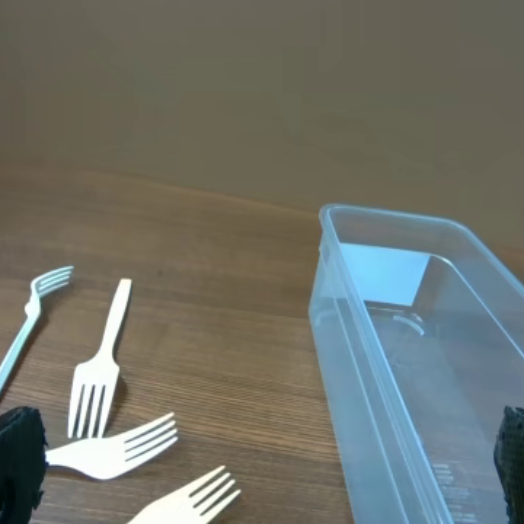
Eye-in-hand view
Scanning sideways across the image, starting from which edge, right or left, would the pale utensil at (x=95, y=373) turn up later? right
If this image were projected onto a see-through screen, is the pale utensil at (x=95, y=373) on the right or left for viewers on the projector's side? left
